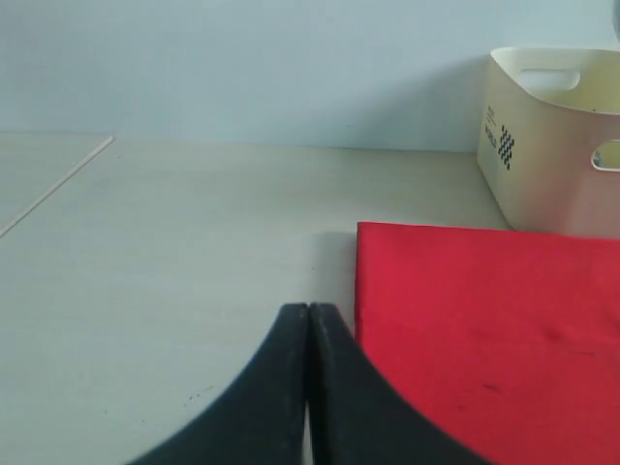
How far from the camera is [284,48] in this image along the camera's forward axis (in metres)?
0.606

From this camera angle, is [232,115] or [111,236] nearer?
[111,236]

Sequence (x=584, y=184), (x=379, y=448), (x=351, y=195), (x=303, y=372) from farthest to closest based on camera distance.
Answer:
(x=351, y=195)
(x=584, y=184)
(x=303, y=372)
(x=379, y=448)

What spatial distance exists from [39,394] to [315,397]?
30.6 centimetres

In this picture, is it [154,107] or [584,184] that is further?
[154,107]

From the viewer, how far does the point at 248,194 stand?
56.3 centimetres

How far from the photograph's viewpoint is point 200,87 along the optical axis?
64.6 cm

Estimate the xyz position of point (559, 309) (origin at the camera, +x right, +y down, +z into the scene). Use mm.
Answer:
(191, 75, 367)

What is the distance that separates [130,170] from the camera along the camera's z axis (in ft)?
2.028

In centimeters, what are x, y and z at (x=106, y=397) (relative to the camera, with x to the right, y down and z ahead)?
(-13.6, 12.5, 32.3)

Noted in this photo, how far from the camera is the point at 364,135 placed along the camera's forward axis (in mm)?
662

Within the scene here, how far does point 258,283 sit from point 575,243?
28.0 cm

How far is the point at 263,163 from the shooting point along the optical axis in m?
0.635

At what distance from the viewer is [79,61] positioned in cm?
64.1

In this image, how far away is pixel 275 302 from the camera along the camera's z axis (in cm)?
40.2

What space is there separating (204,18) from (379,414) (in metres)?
0.605

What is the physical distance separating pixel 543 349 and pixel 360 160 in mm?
360

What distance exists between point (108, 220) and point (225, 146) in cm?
21.9

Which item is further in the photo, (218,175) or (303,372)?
(218,175)

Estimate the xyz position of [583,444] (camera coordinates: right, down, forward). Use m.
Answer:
(0.159, 0.135, 0.278)

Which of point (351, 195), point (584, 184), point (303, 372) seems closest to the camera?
point (303, 372)

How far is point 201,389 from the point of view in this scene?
327mm

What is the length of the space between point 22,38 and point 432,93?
1.772 ft
